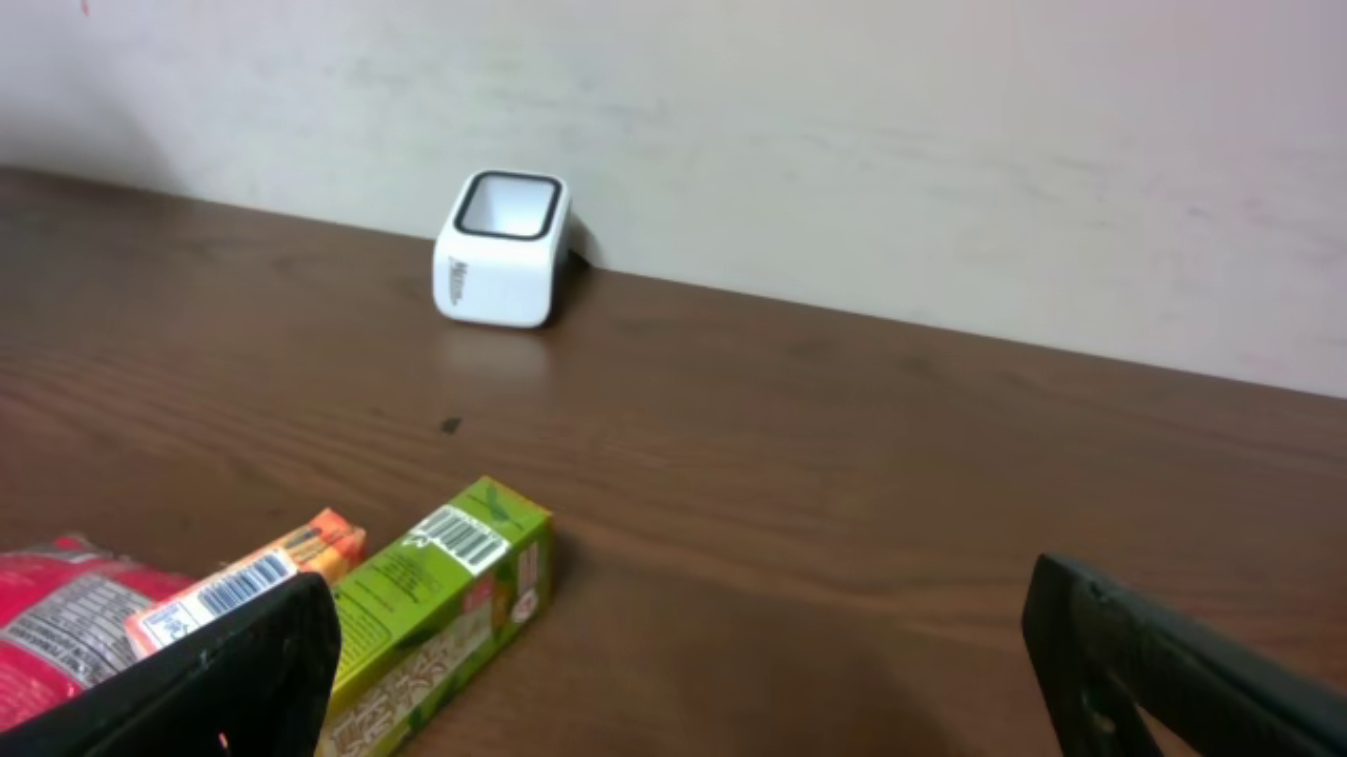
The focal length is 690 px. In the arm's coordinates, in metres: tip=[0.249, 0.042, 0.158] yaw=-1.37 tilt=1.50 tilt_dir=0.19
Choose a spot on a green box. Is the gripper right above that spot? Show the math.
Green box: at (432, 612)
Going straight down, the gripper lands: below the picture
Offset right in the picture ≈ -0.066 m
Offset up in the picture ≈ 0.088 m
Picture right, in the arm's axes = (cos(yaw), sin(yaw)) = (cos(-1.37), sin(-1.37)) = (0.199, -0.980)
Picture up, in the arm's axes = (-sin(yaw), cos(yaw)) = (0.980, 0.199)
Move = offset right · picture right + offset up · picture up = -0.066 · (0.199, -0.980) + 0.088 · (0.980, 0.199) = (0.073, 0.082) m
Target = tip + move = (0.249, 0.042) + (0.073, 0.082) = (0.322, 0.124) m
Length of the move = √(0.073² + 0.082²) = 0.110 m
Lined up (within 0.02 m)? 0.110 ≥ 0.02, so no
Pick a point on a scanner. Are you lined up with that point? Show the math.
Scanner: at (501, 251)
Going straight down, the gripper lands: below the picture
Offset right in the picture ≈ -0.109 m
Offset up in the picture ≈ 0.392 m
Picture right, in the arm's axes = (cos(yaw), sin(yaw)) = (cos(-1.37), sin(-1.37)) = (0.199, -0.980)
Picture up, in the arm's axes = (-sin(yaw), cos(yaw)) = (0.980, 0.199)
Move = offset right · picture right + offset up · picture up = -0.109 · (0.199, -0.980) + 0.392 · (0.980, 0.199) = (0.362, 0.185) m
Target = tip + move = (0.249, 0.042) + (0.362, 0.185) = (0.611, 0.227) m
Length of the move = √(0.362² + 0.185²) = 0.407 m
Lined up (within 0.02 m)? 0.407 ≥ 0.02, so no
